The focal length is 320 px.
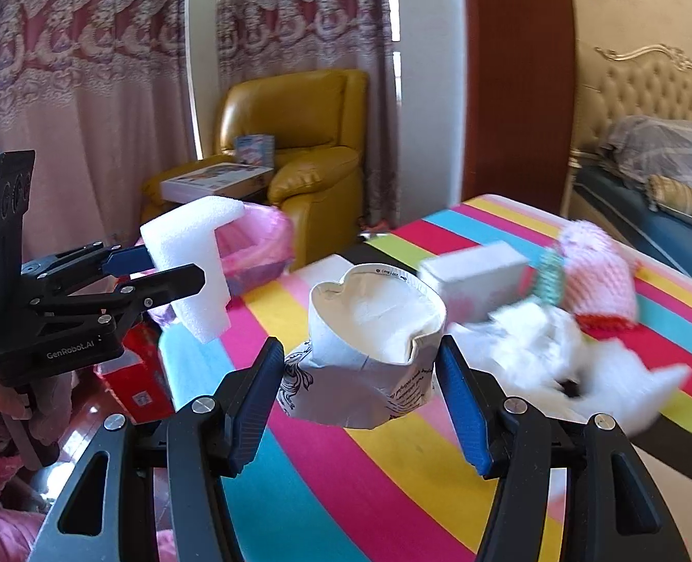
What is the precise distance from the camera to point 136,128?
113.4 centimetres

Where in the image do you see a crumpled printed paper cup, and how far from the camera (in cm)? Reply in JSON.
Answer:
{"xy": [373, 358], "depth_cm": 10.3}

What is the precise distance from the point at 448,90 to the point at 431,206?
612mm

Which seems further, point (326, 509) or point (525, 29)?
point (525, 29)

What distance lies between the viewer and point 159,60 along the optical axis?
43.28 inches

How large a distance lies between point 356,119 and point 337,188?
1.728ft

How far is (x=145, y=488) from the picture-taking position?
0.056 meters

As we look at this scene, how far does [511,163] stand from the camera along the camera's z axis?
2.088 feet

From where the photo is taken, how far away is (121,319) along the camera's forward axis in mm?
127

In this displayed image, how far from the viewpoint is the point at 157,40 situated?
103.0 cm

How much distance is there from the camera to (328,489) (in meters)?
0.166

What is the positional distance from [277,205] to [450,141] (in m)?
0.896

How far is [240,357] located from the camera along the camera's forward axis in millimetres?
265

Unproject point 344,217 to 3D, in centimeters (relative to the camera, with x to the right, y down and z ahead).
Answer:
(-0.5, -26.8, 133.0)

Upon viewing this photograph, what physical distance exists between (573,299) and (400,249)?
8.76 inches

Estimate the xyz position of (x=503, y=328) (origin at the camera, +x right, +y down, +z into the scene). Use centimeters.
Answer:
(10.7, 3.4, 19.9)
